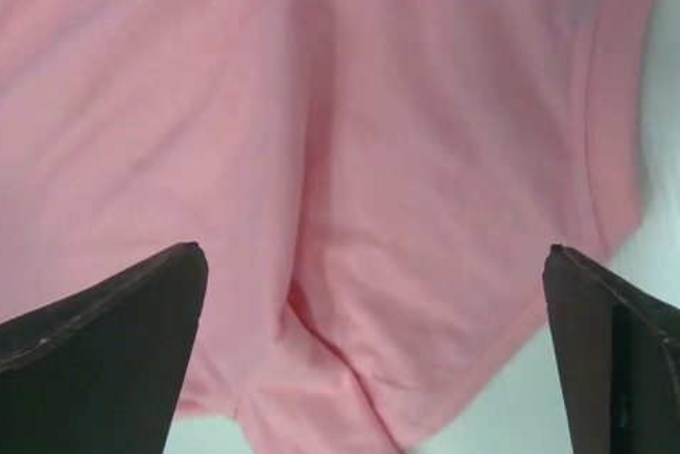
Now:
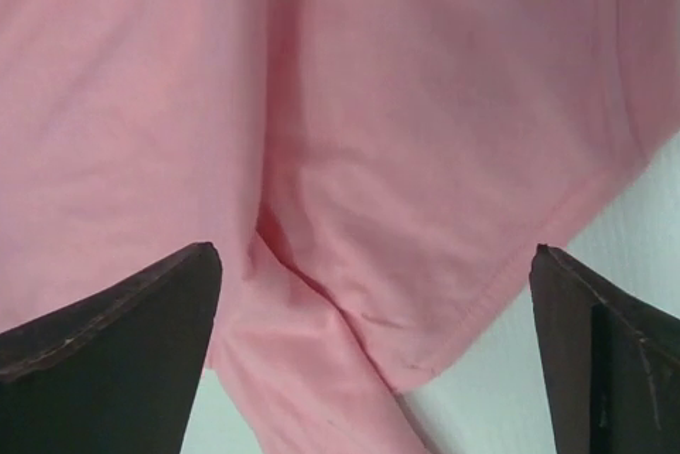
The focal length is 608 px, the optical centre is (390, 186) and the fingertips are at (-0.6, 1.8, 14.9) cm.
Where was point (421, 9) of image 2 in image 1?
[430, 124]
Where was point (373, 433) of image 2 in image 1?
out of view
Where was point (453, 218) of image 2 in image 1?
[452, 294]
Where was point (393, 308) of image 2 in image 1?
[399, 371]
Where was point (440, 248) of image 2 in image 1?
[441, 319]
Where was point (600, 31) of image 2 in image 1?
[571, 147]
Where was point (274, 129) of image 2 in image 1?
[306, 214]
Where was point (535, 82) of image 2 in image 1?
[520, 186]
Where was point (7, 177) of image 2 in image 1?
[66, 243]
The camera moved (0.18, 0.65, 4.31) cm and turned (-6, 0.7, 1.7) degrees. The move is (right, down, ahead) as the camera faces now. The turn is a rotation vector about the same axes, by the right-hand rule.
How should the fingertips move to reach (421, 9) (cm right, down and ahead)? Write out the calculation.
Same point in image 1: (430, 124)
Lens distortion: small
Corrected for the turn = (430, 124) rotated by (6, -0.7, -1.7) degrees = (420, 58)
Parallax in y = 58 - 9 = 49 px
Pixels from centre = 58 - 186 = -128 px
Depth = (focal length · move down - pixels from centre · move ahead) / parallax = (608 · 0.65 - (-128) · 4.31) / 49 = (395.2 - (-551.68)) / 49 = 946.88 / 49 = 19.3 cm
Right of the camera = (x - centre x) · depth / focal length = (421 - 390) · 19.3 / 608 = 1.0 cm
Down from the camera = (y - centre y) · depth / focal length = (9 - 186) · 19.3 / 608 = -5.6 cm
From the fingertips = (right, down, depth) - fingertips = (1.0, -5.6, 19.3) - (-0.6, 1.8, 14.9) = (1.6, -7.4, 4.4) cm
Would closing now pinch that exact spot? no
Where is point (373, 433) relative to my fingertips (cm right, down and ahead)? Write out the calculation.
Same point in image 1: out of view, so can't triangulate
Depth ≈ 25.8 cm
Right of the camera = (x - centre x) · depth / focal length = (373 - 390) · 25.8 / 608 = -0.7 cm
Down from the camera = (y - centre y) · depth / focal length = (433 - 186) · 25.8 / 608 = 10.5 cm
From the fingertips = (right, down, depth) - fingertips = (-0.7, 10.5, 25.8) - (-0.6, 1.8, 14.9) = (-0.1, 8.7, 10.9) cm
Would closing now pinch that exact spot? no
